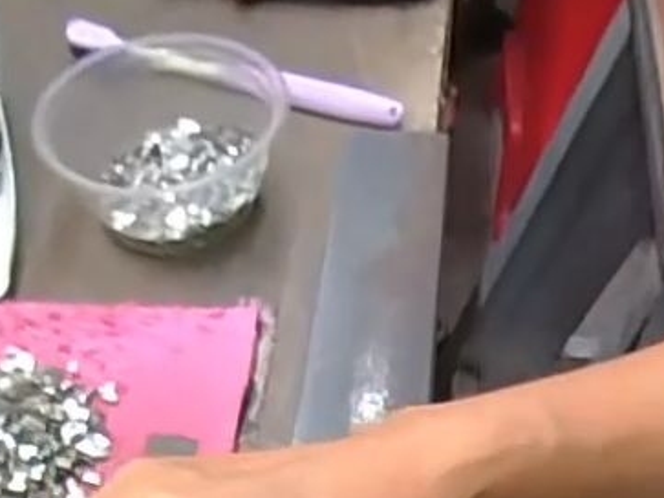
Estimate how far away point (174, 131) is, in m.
0.461
